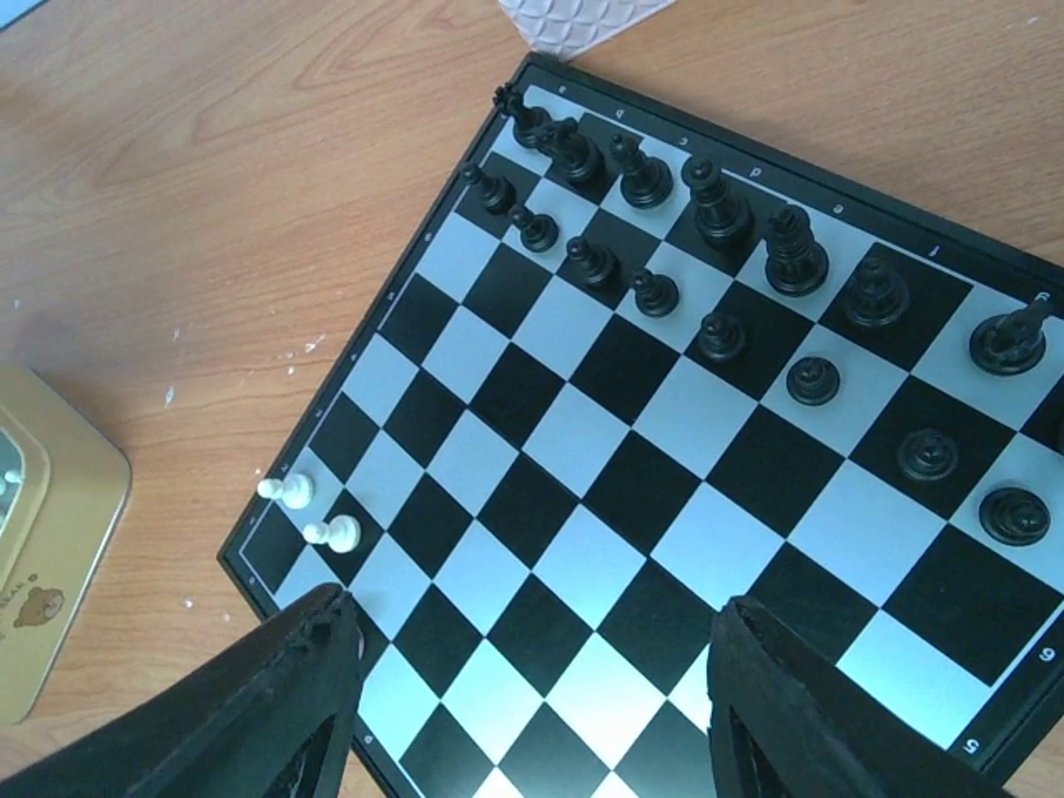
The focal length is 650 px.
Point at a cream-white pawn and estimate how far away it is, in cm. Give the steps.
Pixel: (293, 491)
Edges: (266, 479), (312, 497)
Span in pixels = sqrt((312 - 266)**2 + (497 - 479)**2) = 49 px
Real span ~ 2.2 cm
Distance from the camera = focal length * real span / span in pixels = 650 * 2.2 / 49 = 29.2 cm
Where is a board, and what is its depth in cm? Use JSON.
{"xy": [562, 482], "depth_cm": 24.1}
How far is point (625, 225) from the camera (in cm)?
24.8
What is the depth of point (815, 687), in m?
0.064
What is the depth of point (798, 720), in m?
0.063
